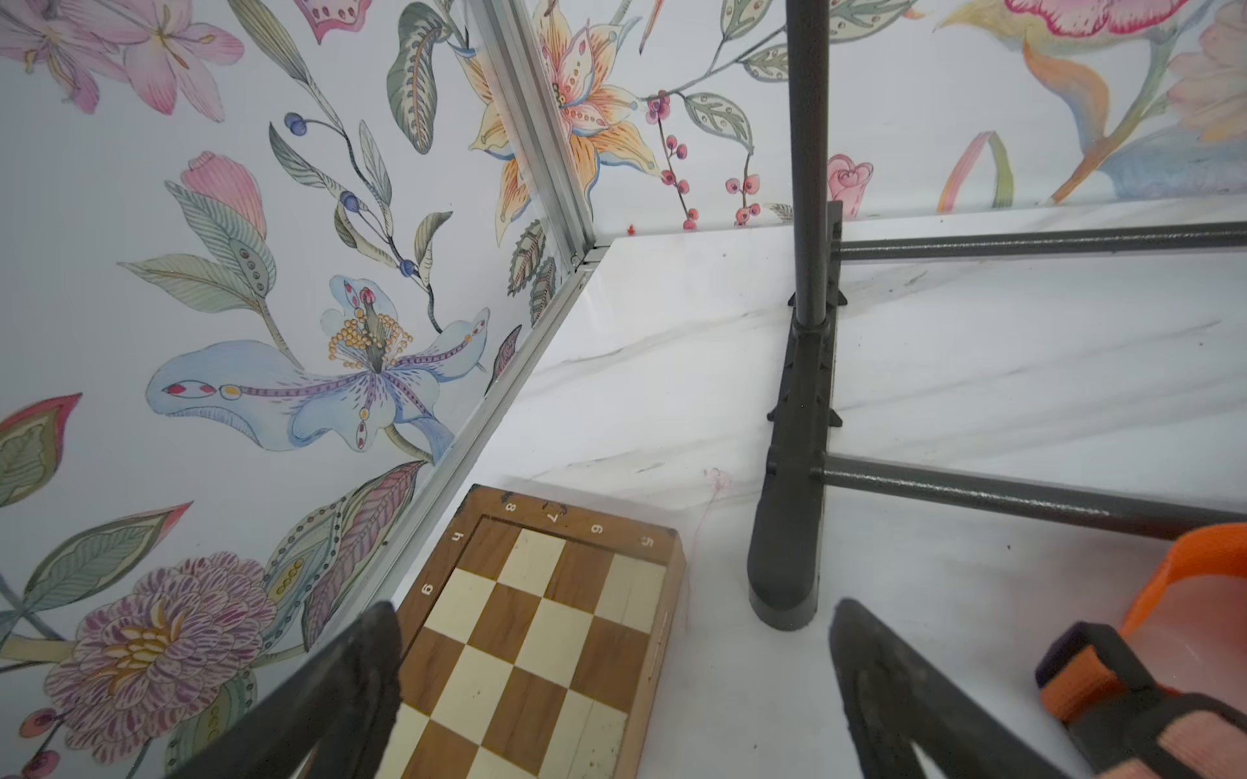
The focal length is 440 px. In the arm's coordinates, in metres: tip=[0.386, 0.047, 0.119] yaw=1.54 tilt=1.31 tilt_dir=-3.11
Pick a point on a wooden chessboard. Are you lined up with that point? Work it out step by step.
Wooden chessboard: pixel (540, 642)
Spot straight below the gripper: (689, 741)
Offset right in the picture ≈ -0.053 m
Offset up in the picture ≈ 0.027 m
Picture right, in the arm's axes = (cos(yaw), sin(yaw)) = (cos(1.54), sin(1.54)) = (0.031, 1.000)
Picture up, in the arm's axes = (-sin(yaw), cos(yaw)) = (-1.000, 0.031)
Move = offset right × picture right + offset up × picture up = -0.053 × (0.031, 1.000) + 0.027 × (-1.000, 0.031) = (-0.029, -0.052) m
New position = tip + move = (0.386, 0.047) + (-0.029, -0.052) = (0.357, -0.005) m
Length of the move = √((-0.029)² + (-0.052)²) = 0.060 m
Lined up (within 0.02 m)? 0.060 ≥ 0.02, so no
